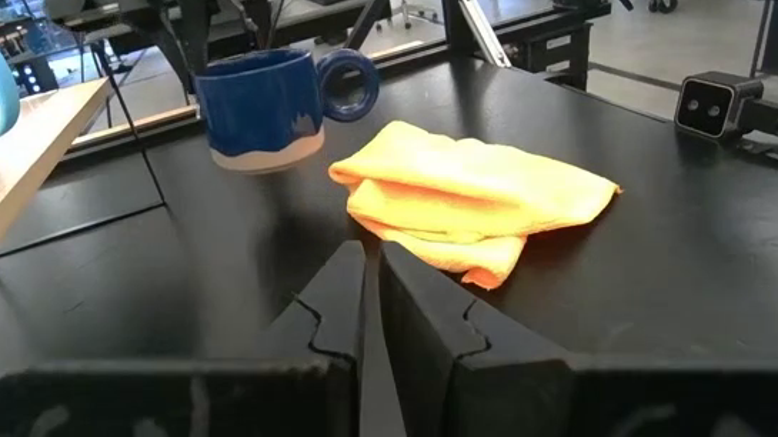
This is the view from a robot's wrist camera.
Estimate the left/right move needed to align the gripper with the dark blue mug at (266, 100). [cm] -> left by 6 cm
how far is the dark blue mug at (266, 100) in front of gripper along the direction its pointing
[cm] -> approx. 26 cm
